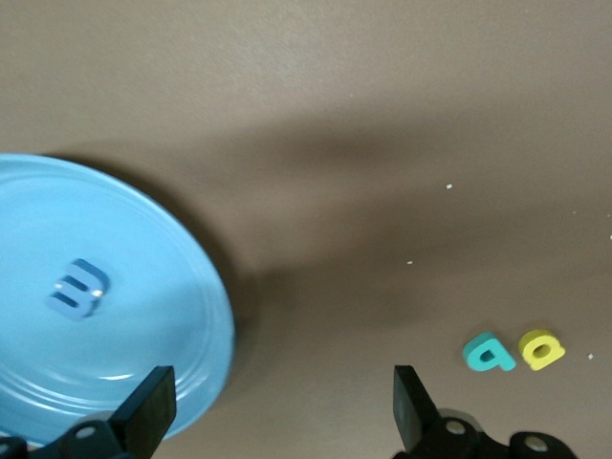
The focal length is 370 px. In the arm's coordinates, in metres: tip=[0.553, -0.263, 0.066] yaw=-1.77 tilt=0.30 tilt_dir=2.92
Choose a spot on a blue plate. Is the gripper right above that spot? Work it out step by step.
Blue plate: pixel (111, 292)
Going straight down, the gripper lands at: (292, 289)
Offset right in the picture ~ -0.110 m
Offset up in the picture ~ 0.003 m
Picture right, in the arm's axes = (cos(yaw), sin(yaw)) = (cos(-1.77), sin(-1.77)) = (-0.198, -0.980)
Picture up, in the arm's axes = (-sin(yaw), cos(yaw)) = (0.980, -0.198)
Move = offset right * picture right + offset up * picture up = -0.110 * (-0.198, -0.980) + 0.003 * (0.980, -0.198) = (0.025, 0.107) m
New position = tip + move = (0.553, -0.263) + (0.025, 0.107) = (0.578, -0.156) m
Length of the move = sqrt(0.025**2 + 0.107**2) = 0.110 m
Lined up (within 0.02 m)? 0.110 >= 0.02, so no
